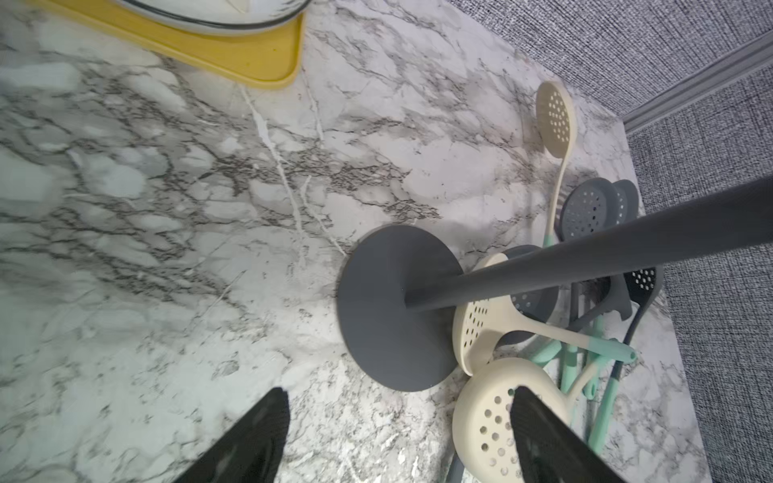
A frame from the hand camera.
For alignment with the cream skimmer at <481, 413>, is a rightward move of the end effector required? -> yes
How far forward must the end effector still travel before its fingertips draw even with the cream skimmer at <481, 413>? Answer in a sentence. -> The axial distance from the jaws to the cream skimmer at <481, 413> is 7.3 centimeters.
